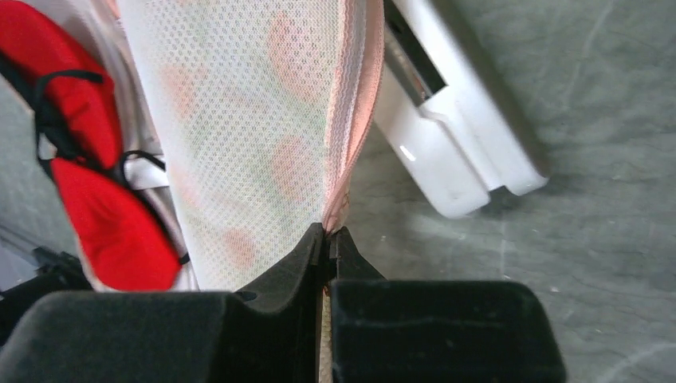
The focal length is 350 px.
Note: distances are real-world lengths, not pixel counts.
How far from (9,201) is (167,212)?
464mm

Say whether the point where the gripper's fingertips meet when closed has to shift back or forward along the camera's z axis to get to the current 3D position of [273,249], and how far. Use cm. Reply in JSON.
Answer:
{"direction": "forward", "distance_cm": 2.0}

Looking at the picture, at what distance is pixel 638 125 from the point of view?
107mm

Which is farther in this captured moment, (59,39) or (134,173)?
(134,173)

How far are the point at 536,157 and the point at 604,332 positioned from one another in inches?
3.26

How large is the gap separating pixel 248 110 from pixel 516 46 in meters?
0.104

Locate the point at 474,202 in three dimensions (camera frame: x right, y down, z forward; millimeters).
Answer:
(43, 4, 114)

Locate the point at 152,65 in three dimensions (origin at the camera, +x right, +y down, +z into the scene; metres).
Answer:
(-0.084, -0.054, 0.150)

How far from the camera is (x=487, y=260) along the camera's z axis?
0.150 meters

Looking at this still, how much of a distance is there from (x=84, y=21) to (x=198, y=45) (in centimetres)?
11.2

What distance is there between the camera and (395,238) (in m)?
0.171

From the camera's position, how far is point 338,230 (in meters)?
0.132

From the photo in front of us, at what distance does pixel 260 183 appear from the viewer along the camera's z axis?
15.8 cm

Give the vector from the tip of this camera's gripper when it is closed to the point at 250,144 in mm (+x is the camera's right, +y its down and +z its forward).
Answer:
(-35, -38, 2)

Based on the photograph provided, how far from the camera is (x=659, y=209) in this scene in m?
0.112

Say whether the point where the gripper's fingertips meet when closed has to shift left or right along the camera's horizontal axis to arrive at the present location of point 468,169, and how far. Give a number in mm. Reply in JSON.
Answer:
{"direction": "right", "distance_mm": 46}

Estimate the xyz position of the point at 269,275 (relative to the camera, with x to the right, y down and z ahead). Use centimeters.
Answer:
(-1.9, 2.2, 8.8)

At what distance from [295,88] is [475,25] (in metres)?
0.069

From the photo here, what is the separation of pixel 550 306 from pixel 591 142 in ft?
0.227

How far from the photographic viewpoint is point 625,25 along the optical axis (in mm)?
101

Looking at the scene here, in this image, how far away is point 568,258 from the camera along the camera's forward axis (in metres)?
0.132

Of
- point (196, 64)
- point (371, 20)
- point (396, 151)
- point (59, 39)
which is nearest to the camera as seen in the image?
point (371, 20)

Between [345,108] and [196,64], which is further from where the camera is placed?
[196,64]

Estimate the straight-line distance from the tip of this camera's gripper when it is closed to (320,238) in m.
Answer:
0.028

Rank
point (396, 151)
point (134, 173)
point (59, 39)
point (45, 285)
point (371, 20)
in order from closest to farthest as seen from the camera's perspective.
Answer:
point (371, 20)
point (396, 151)
point (59, 39)
point (134, 173)
point (45, 285)

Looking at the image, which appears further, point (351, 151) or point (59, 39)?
point (59, 39)

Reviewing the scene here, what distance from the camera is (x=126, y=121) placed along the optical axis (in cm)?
21.9
